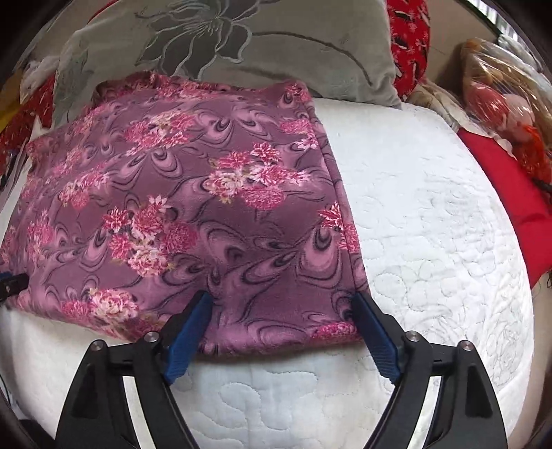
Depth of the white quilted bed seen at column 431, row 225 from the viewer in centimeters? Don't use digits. Fourteen centimetres
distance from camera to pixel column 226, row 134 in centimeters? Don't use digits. Fifteen centimetres
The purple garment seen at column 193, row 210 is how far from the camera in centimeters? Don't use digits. Twelve centimetres
